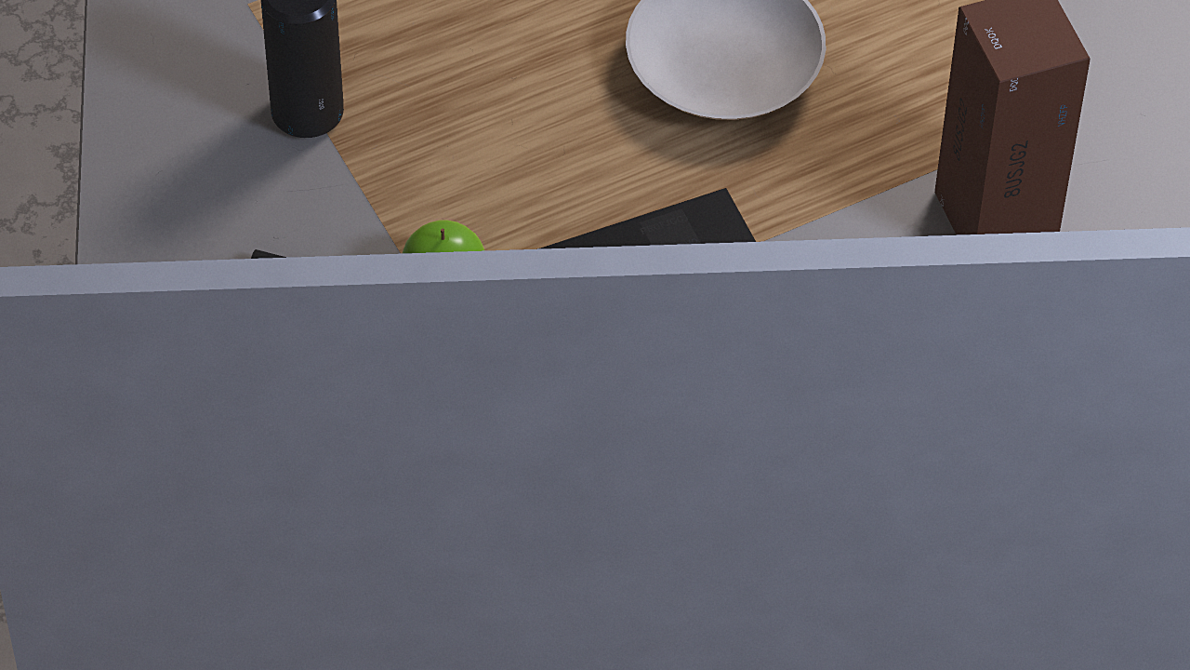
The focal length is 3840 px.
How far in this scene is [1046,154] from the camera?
8.689 ft

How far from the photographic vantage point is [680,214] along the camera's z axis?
2407 mm

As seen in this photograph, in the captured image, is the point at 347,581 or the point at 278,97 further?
the point at 278,97

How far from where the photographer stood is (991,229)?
269.8 centimetres

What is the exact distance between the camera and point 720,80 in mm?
2821

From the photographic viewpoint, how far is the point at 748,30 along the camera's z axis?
9.350 ft

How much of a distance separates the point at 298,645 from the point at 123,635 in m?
0.11

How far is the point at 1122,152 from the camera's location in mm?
2791

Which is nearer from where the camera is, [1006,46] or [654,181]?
[1006,46]

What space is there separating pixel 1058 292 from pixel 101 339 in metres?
0.53

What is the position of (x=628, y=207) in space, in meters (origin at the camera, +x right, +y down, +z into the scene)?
(0.024, -0.091, 2.755)

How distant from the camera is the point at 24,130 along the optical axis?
3.94 m

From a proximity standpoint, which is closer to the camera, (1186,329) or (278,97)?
(1186,329)

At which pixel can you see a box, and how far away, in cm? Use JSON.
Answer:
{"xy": [1011, 117], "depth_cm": 259.9}

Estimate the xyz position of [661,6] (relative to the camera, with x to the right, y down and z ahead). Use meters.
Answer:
(0.049, -0.243, 2.843)

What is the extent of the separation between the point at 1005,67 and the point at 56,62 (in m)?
1.65

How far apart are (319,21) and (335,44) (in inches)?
1.56

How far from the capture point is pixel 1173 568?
2344 mm

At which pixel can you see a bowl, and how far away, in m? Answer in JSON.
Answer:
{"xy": [726, 53], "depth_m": 2.836}
